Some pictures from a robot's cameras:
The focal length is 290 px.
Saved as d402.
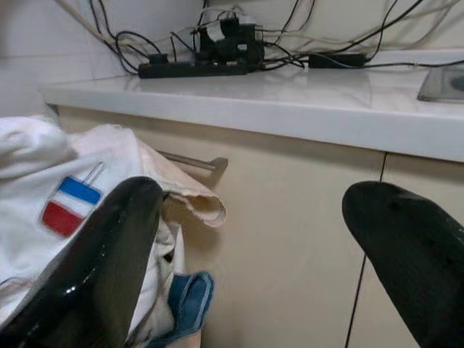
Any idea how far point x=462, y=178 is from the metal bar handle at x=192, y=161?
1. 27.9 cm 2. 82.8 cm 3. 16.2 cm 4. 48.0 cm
1

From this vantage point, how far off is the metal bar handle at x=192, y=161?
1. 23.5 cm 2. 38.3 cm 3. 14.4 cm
2

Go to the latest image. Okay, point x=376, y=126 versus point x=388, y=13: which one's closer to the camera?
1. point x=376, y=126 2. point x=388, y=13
1

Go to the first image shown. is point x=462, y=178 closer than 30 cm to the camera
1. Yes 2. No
1

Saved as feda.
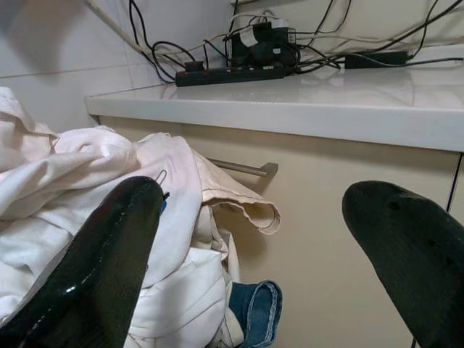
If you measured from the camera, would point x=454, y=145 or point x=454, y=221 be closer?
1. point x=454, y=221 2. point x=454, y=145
1

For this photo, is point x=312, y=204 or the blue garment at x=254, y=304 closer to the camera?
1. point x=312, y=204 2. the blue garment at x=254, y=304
2

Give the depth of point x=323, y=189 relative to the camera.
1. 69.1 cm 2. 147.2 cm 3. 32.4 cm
3

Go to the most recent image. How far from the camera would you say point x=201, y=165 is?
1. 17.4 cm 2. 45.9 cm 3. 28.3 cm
3

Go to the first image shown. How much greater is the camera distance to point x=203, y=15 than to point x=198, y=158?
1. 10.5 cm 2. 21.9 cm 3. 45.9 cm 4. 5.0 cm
3

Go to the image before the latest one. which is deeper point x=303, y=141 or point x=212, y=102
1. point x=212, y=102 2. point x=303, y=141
1

